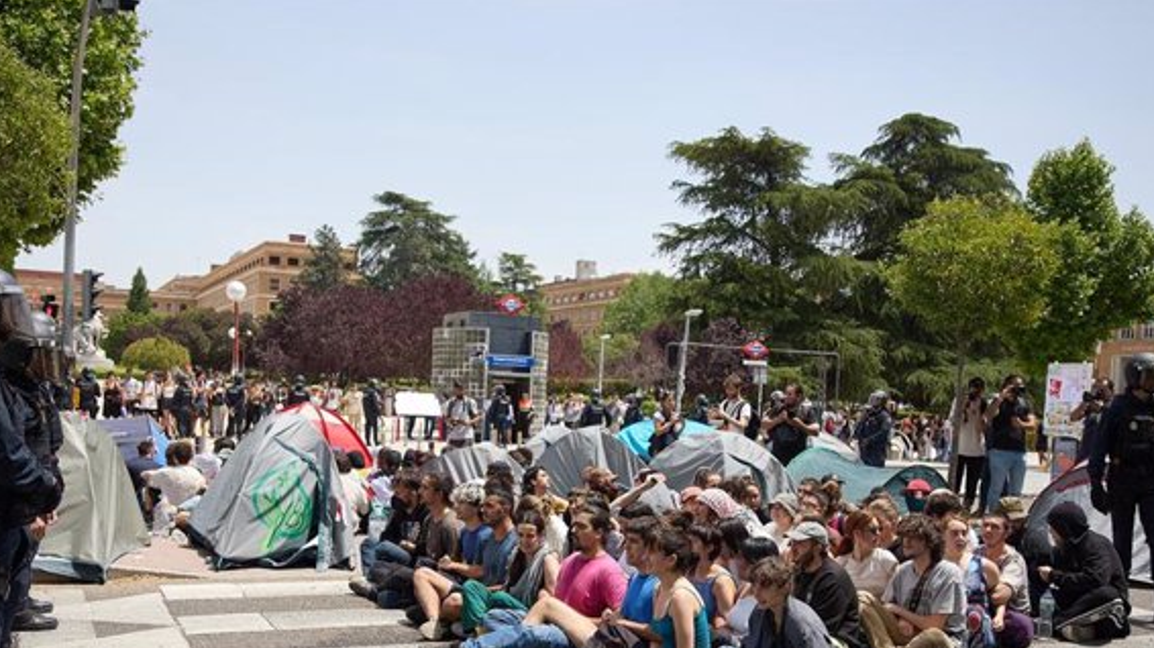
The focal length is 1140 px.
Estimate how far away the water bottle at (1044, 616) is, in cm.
841.4
